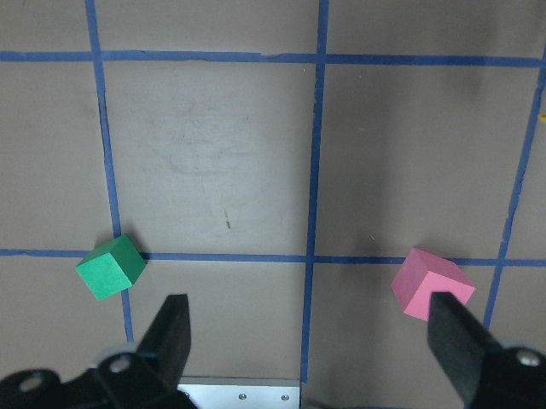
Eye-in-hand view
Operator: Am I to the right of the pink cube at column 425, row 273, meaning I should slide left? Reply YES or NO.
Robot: NO
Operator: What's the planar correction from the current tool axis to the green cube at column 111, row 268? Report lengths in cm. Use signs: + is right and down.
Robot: -20.7, 9.3
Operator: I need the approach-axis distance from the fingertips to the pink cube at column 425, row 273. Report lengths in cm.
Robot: 27.5
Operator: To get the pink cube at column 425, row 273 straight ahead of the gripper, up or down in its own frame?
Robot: down
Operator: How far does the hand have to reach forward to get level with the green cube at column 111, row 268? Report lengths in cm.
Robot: 27.1
